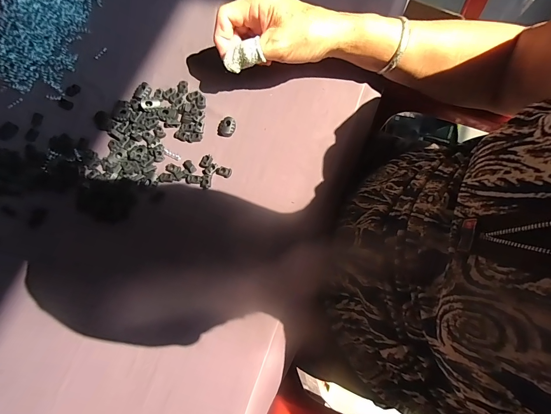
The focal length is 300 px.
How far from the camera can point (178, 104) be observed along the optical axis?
0.36 meters

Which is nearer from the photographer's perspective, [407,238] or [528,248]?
[528,248]

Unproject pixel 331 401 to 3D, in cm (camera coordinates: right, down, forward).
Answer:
(9.1, 31.4, 48.3)

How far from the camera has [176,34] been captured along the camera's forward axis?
39.7 centimetres

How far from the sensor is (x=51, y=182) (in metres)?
0.34

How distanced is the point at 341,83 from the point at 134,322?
36.1cm

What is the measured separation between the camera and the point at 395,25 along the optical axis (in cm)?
31.3

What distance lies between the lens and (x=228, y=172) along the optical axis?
0.34m

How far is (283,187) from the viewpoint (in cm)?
33.8

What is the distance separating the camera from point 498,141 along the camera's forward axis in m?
0.23

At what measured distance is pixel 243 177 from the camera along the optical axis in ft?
1.12

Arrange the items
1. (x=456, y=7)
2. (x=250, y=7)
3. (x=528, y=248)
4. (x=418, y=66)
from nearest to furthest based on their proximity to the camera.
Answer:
(x=528, y=248) < (x=250, y=7) < (x=418, y=66) < (x=456, y=7)

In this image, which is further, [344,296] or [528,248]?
[344,296]

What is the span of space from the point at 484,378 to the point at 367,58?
311 mm

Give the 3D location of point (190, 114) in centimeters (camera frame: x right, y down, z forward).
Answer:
(-10.2, -11.0, 35.8)

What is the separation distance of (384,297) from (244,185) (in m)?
0.19

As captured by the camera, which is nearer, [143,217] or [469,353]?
[469,353]

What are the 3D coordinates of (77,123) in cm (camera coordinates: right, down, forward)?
(-24.1, -10.2, 36.2)

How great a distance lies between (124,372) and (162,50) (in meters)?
0.40

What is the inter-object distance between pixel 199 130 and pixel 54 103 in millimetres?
186

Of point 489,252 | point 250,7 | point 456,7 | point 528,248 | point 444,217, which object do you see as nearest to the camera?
point 528,248

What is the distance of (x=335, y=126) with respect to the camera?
355mm

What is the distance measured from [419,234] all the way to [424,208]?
0.03m
